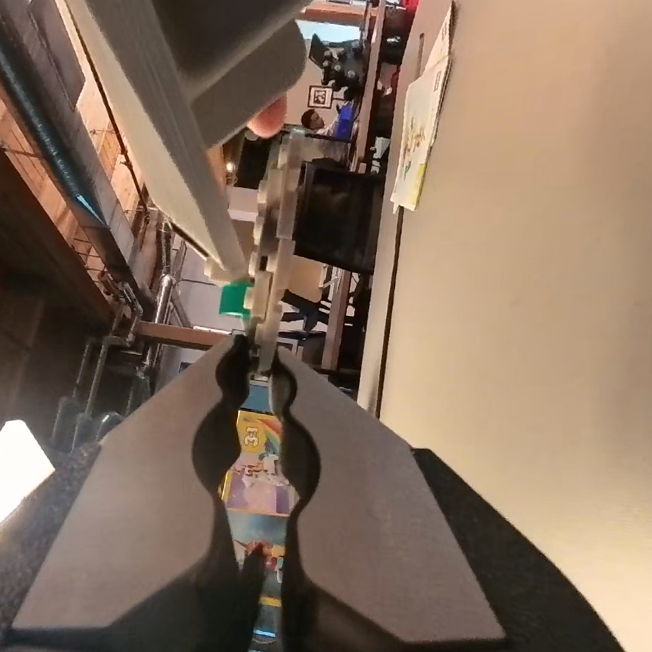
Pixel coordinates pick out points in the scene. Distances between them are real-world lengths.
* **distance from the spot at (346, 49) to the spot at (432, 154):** 3.538 m
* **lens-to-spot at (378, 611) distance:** 0.063 m
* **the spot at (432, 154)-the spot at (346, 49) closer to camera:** The spot at (432, 154)
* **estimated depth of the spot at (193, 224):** 0.124 m
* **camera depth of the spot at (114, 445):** 0.088 m
